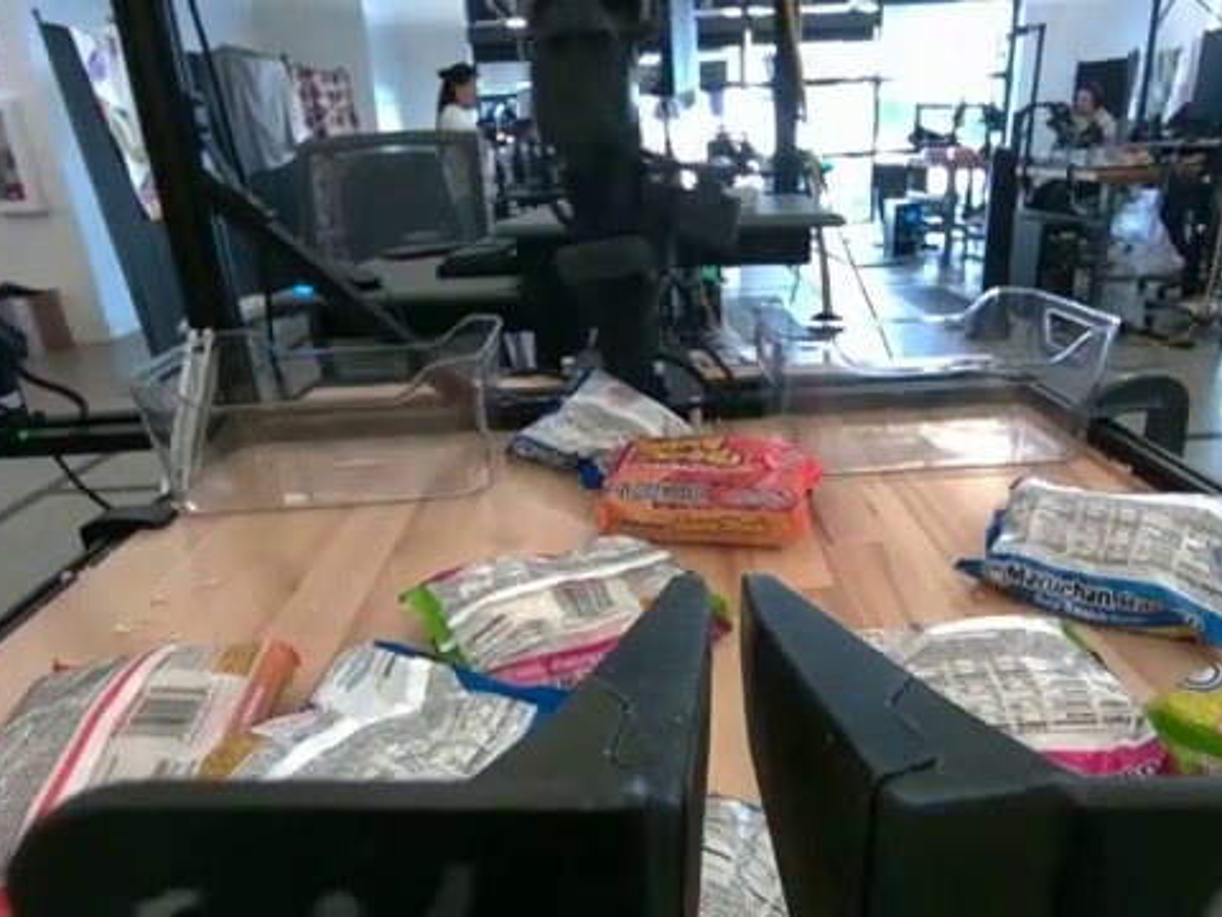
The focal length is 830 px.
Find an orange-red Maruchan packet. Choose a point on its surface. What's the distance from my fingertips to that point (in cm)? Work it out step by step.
Where the fingertips would meet: at (731, 604), depth ~ 10.9 cm
Orange-red Maruchan packet: at (696, 487), depth ~ 52.7 cm
Ahead = object depth - fingertip depth = 52.7 - 10.9 = 41.8 cm
Right of the fingertips ~ 1.8 cm
Down from the fingertips ~ -0.3 cm
Total distance = sqrt(ahead**2 + right**2 + down**2) = sqrt(41.8**2 + 1.8**2 + (-0.3)**2) = 41.8 cm
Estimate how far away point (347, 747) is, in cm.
28.9
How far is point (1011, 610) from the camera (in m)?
0.441
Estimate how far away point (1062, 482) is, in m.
0.593
